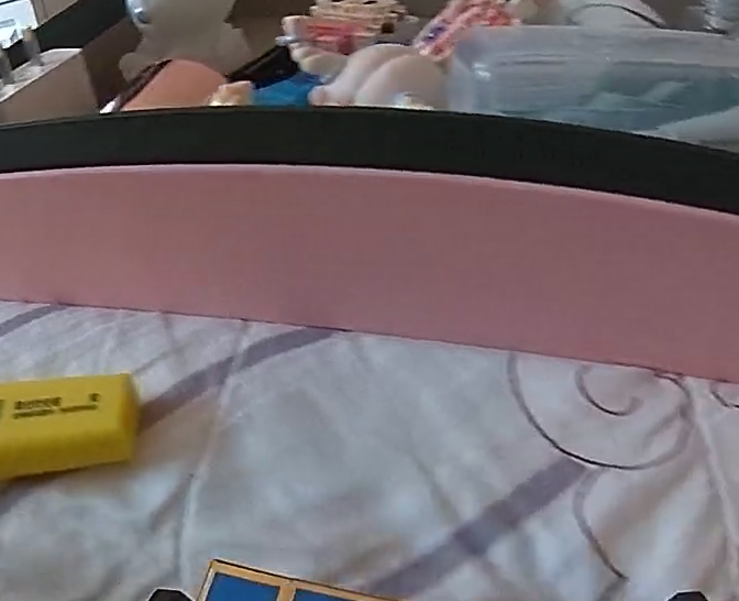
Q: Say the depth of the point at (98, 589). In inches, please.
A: 4.7 in.
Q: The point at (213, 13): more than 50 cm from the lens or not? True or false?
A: False.
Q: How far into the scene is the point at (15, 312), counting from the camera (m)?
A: 0.187 m.
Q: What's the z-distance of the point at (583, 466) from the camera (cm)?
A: 13.3 cm.
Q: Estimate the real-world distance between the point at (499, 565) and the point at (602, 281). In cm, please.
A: 6.4 cm.
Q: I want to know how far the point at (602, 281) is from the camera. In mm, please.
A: 140 mm.
